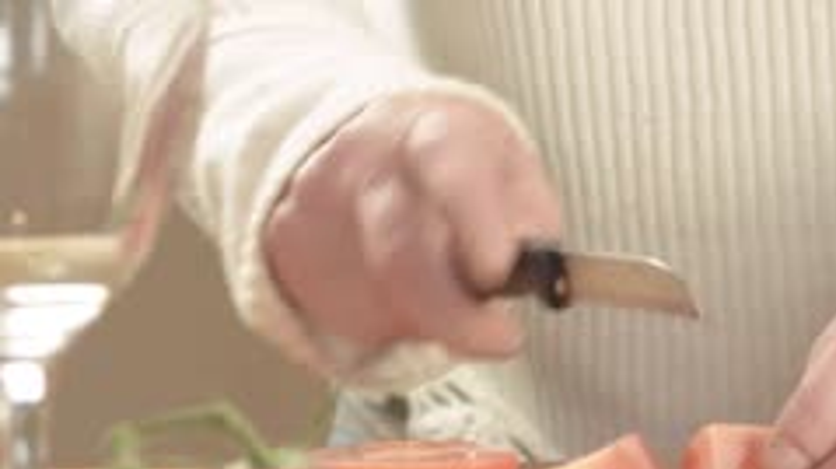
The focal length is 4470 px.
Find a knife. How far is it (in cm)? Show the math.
Position in the image: (599, 281)
Edge pixels: (512, 267), (690, 295)
Apparent span = √((690 − 512)² + (295 − 267)²) = 180 px
True span ≈ 5.8 cm
Depth = focal length × true span ÷ apparent span = 4470 × 5.8 ÷ 180 = 144.0 cm
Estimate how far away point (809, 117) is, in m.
1.891
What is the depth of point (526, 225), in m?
1.471
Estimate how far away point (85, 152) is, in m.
1.161
